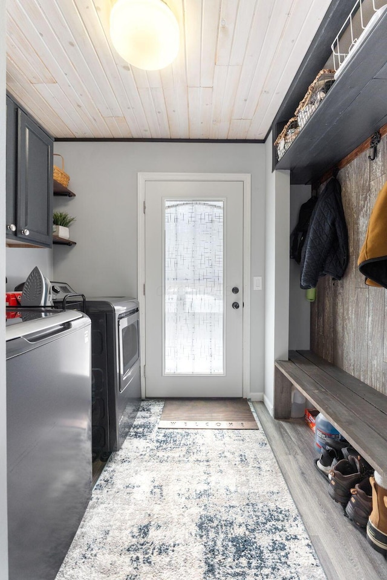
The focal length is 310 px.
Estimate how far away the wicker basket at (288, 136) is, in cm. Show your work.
Opposite edges: (297, 120), (275, 154)
Real span ≈ 26.6 cm
Apparent span = √((297 - 275)² + (154 - 120)²) = 40 px
Distance from the camera = focal length × real span / apparent span = 310 × 26.6 / 40 = 206.2 cm
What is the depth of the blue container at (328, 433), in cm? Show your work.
Opposite edges: (319, 412), (319, 452)
Real span ≈ 23.7 cm
Apparent span = 452 - 412 = 40 px
Distance from the camera = focal length × real span / apparent span = 310 × 23.7 / 40 = 183.7 cm
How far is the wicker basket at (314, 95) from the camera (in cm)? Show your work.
Opposite edges: (334, 70), (297, 125)
Real span ≈ 33.1 cm
Apparent span = √((334 - 297)² + (125 - 70)²) = 66 px
Distance from the camera = focal length × real span / apparent span = 310 × 33.1 / 66 = 155.5 cm
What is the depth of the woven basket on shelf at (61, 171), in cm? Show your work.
Opposite edges: (61, 155), (61, 185)
Real span ≈ 23.8 cm
Apparent span = 185 - 155 = 30 px
Distance from the camera = focal length × real span / apparent span = 310 × 23.8 / 30 = 245.9 cm
